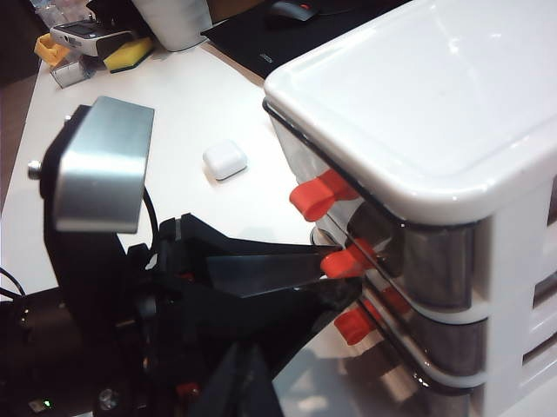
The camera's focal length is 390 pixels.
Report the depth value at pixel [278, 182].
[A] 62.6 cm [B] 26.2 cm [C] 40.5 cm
C
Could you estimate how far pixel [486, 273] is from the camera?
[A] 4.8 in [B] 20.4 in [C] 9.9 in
A
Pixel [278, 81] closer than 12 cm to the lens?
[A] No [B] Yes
A
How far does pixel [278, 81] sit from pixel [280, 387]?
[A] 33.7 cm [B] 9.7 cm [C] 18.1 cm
C
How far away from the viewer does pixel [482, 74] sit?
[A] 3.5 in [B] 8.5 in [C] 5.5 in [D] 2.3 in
C
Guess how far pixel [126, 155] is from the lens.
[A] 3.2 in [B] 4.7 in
B
